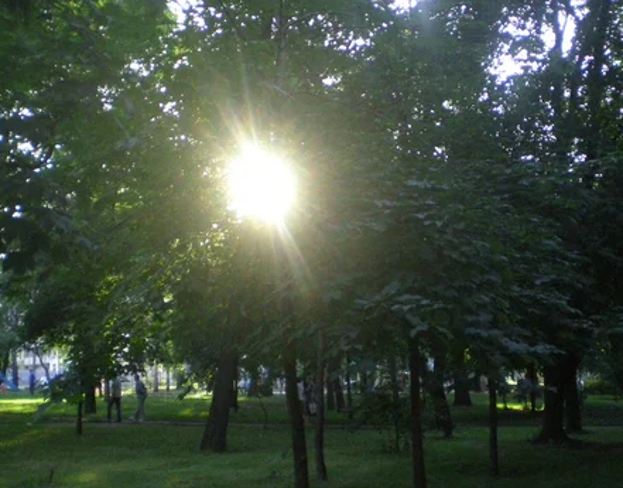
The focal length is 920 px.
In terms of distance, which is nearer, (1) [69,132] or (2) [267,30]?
(1) [69,132]

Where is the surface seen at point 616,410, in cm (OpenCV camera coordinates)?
(1367, 746, 4163)

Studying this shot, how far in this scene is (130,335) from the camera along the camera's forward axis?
31.5 ft

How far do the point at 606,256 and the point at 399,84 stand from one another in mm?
8345

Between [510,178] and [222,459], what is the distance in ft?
34.8

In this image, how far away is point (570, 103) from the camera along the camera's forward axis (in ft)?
69.0

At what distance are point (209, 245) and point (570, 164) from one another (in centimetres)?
796

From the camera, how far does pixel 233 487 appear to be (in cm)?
1441

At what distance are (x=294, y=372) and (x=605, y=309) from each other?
1160 cm

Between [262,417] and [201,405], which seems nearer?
[262,417]

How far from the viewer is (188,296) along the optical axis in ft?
30.4

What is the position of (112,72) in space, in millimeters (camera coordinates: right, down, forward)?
(-1640, -1407, 7462)

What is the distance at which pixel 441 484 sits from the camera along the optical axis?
15.0 meters

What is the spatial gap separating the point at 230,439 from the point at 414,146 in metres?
16.7

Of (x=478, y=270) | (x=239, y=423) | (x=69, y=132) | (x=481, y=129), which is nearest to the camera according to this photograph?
(x=69, y=132)

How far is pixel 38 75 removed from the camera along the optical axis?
25.2 ft

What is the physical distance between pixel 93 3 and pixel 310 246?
3.01 metres

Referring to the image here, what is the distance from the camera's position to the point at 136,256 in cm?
952

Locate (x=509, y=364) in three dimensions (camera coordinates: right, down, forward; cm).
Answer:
(273, 166, 1277)

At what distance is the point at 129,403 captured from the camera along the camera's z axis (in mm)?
54794

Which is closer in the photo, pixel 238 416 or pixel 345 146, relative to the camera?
pixel 345 146

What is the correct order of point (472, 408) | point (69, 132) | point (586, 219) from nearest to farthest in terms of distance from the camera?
1. point (69, 132)
2. point (586, 219)
3. point (472, 408)

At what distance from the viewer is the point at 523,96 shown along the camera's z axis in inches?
779
